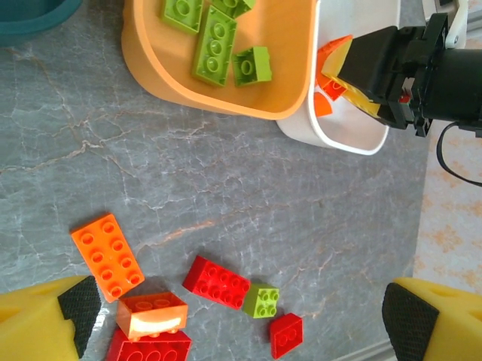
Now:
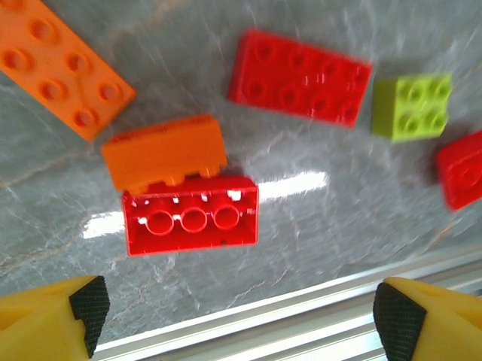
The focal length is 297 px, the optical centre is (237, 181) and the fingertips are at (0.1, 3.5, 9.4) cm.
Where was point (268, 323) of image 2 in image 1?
out of view
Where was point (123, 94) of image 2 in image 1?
[139, 279]
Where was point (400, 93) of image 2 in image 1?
[259, 295]
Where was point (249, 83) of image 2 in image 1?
[202, 286]
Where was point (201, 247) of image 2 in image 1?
out of view
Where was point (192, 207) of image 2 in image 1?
[155, 350]
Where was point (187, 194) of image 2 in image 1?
[155, 342]
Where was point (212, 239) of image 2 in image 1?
out of view
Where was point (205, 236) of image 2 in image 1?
out of view
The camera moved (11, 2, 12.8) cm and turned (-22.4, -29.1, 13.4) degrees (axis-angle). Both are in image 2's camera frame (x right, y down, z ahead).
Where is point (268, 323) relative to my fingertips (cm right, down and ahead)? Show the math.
Match in image 1: out of view, so can't triangulate
Estimated depth ≈ 20.8 cm
Right of the camera = (x - centre x) * depth / focal length = (268 - 237) * 20.8 / 297 = 2.2 cm
Down from the camera = (y - centre y) * depth / focal length = (323 - 181) * 20.8 / 297 = 9.9 cm
Offset = (right, down, depth) - fingertips = (2.2, 9.9, 20.8) - (0.1, 3.5, 9.4) = (2.1, 6.4, 11.4) cm
If I closed now, would that point be between the fingertips? no
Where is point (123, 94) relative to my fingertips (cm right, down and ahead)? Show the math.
Match in image 1: (139, 279)
Lens distortion: small
Without the rotation = (139, 279) rotated by (22.4, 29.1, -13.4) degrees = (306, 158)
Shift in x = 306 - 123 = 183 px
Pixels from centre = 306 - 237 = 69 px
Depth = (focal length * move right - pixels from centre * move ahead) / shift = (297 * 11 - 69 * 12.8) / 183 = (3267 - 883.2) / 183 = 2383.8 / 183 = 13.0 cm
Right of the camera = (x - centre x) * depth / focal length = (123 - 237) * 13.0 / 297 = -5.0 cm
Down from the camera = (y - centre y) * depth / focal length = (94 - 181) * 13.0 / 297 = -3.8 cm
Offset = (right, down, depth) - fingertips = (-5.0, -3.8, 13.0) - (0.1, 3.5, 9.4) = (-5.1, -7.3, 3.6) cm
If I closed now, would that point be between the fingertips? no
